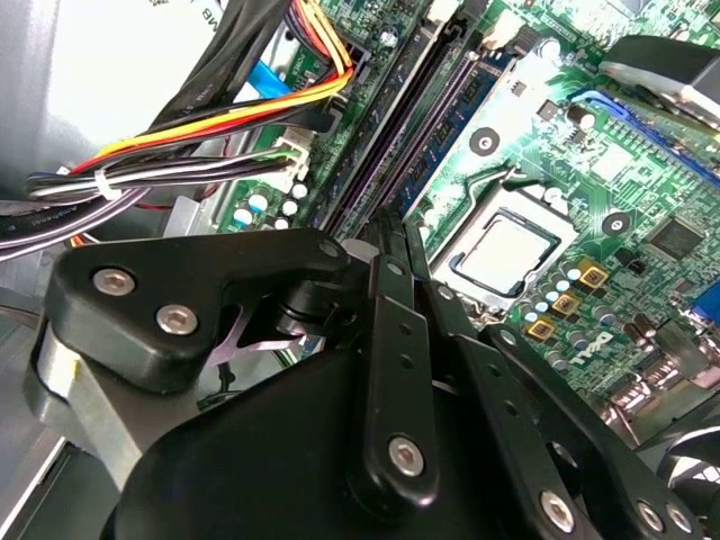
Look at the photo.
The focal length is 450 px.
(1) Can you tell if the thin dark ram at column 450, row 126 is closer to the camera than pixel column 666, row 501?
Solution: no
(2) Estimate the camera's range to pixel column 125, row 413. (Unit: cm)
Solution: Looks like 6.8 centimetres.
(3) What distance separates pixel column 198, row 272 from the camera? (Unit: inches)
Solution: Around 3.4 inches.
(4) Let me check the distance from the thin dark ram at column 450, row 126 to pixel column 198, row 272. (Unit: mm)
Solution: My estimate is 123 millimetres.
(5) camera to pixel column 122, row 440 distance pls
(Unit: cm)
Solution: Pixel column 122, row 440 sits about 6.6 centimetres away.
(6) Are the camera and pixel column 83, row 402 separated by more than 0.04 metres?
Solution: yes
